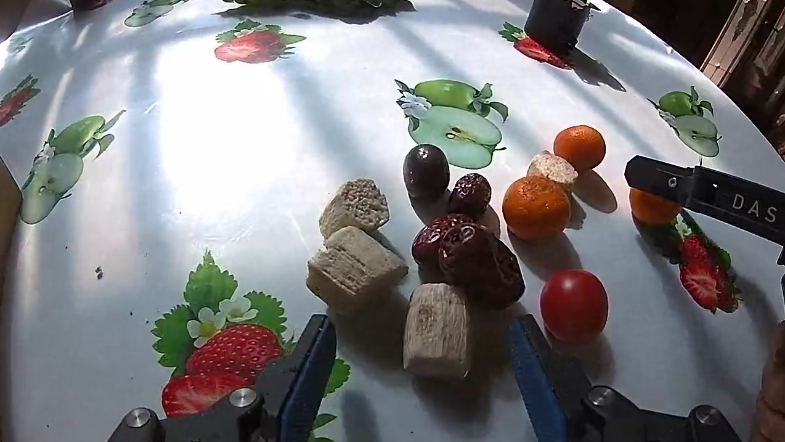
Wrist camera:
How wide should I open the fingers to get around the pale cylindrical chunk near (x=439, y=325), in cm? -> 2.2 cm
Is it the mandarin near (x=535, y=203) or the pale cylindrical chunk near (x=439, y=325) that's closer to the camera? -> the pale cylindrical chunk
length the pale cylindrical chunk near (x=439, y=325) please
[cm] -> 3.3 cm
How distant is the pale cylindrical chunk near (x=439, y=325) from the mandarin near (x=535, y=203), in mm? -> 78 mm
